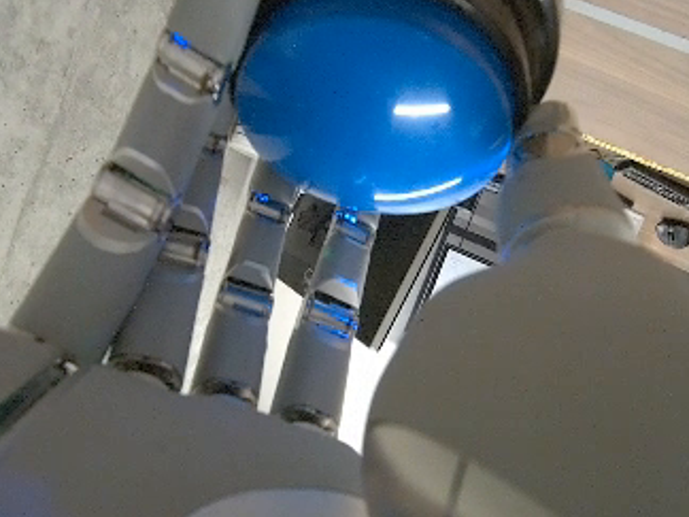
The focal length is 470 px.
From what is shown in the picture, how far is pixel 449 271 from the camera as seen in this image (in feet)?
7.197

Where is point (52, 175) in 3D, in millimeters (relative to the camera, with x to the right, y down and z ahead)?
(-376, -98, 586)

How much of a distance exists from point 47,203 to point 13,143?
10.3cm

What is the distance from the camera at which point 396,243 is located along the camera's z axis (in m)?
1.022

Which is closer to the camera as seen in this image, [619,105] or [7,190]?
[7,190]

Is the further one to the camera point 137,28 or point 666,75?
point 137,28

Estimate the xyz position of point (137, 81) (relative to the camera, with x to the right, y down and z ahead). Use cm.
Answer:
(-31.2, -24.2, 69.9)

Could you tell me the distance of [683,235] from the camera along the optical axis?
3.564 ft

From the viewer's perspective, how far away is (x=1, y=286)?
1.845 feet

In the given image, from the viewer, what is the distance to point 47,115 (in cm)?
54.4

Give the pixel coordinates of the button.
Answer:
(375, 81)

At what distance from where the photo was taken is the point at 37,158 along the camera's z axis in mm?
551

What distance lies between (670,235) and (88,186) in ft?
3.871

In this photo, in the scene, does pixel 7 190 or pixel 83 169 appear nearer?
pixel 7 190

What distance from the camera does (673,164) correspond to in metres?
0.699

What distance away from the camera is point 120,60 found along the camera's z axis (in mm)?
644

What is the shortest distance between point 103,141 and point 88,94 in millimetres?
78

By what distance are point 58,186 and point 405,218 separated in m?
0.666
